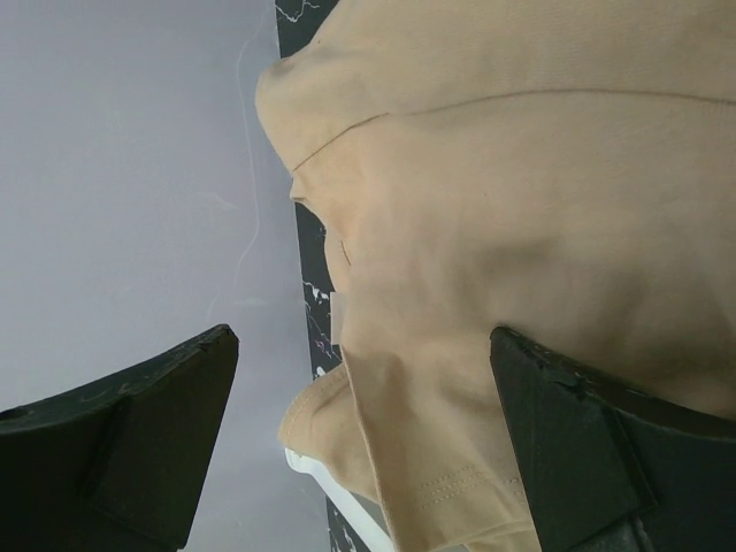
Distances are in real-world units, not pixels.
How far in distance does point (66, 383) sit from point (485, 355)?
0.250m

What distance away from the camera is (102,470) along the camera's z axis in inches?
3.05

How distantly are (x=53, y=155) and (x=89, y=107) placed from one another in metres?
0.032

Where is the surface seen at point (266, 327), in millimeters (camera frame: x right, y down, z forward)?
(-75, 34, 324)

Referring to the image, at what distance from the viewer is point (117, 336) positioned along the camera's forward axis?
272mm

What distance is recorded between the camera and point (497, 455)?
14.5 centimetres

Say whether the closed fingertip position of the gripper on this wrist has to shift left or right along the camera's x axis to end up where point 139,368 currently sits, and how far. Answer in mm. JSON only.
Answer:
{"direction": "left", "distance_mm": 52}

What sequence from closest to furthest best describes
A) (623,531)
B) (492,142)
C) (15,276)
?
(623,531), (492,142), (15,276)

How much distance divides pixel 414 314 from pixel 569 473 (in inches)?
3.10

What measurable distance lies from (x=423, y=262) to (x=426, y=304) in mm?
15

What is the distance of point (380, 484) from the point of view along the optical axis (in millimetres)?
168

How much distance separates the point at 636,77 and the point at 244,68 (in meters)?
0.245

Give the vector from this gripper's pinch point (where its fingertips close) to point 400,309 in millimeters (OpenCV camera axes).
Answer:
(13, -8, 18)

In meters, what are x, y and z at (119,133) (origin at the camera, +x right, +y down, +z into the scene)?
(-0.141, -0.082, 0.249)

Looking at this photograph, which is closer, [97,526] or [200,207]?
[97,526]

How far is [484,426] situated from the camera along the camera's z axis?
0.148 m

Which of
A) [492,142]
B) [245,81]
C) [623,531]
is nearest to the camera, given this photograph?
[623,531]

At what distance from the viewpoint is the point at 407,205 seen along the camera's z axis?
0.158m

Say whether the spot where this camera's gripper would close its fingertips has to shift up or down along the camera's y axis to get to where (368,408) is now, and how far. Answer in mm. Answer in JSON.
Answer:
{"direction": "down", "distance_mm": 31}

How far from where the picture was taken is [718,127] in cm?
8.2

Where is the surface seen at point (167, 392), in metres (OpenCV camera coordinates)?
(-0.046, 0.025, 0.101)

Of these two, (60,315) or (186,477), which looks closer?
(186,477)

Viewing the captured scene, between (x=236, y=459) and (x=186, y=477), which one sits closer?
(x=186, y=477)

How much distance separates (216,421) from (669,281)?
0.123 meters

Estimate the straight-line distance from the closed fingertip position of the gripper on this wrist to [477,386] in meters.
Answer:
0.042

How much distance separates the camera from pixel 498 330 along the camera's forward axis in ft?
0.471

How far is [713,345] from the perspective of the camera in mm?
89
